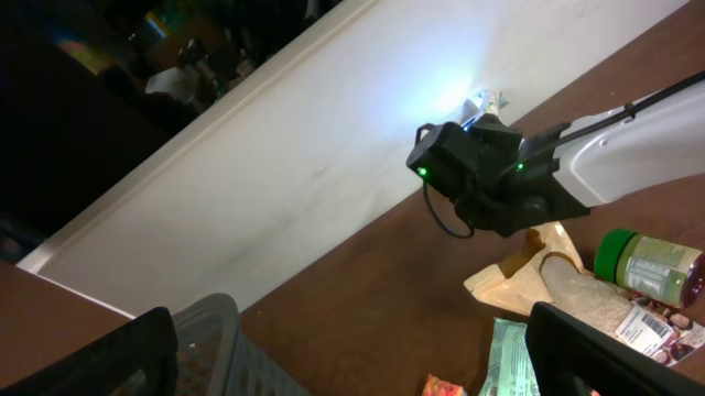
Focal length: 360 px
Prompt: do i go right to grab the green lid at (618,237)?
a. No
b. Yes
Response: b.

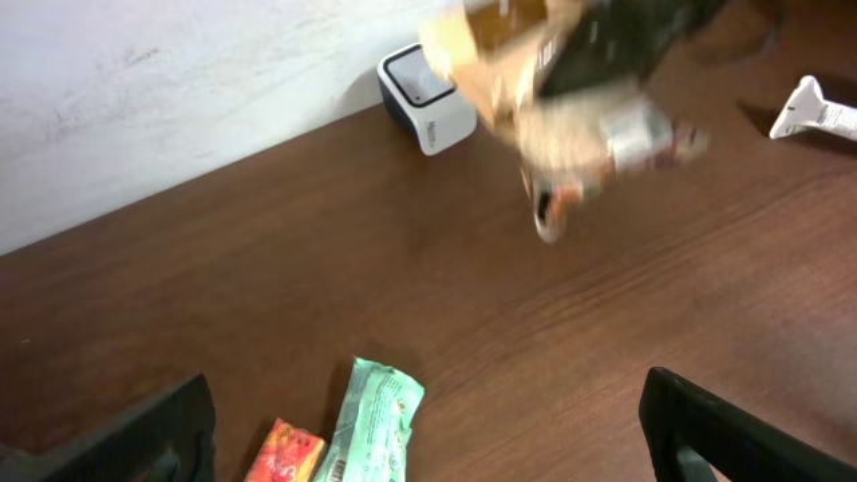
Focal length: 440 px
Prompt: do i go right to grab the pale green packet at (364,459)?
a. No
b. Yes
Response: a.

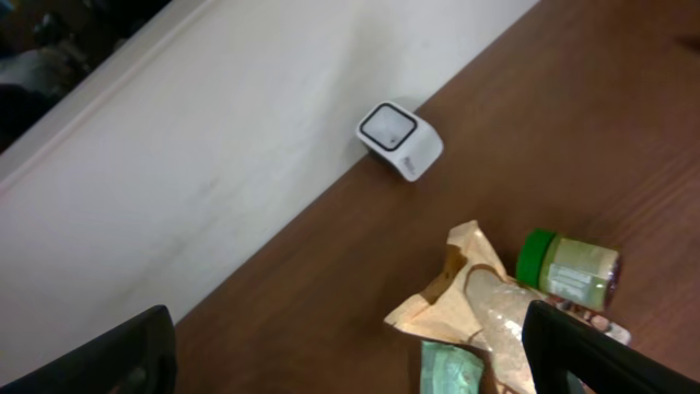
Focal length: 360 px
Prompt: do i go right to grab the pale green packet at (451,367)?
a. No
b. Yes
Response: b.

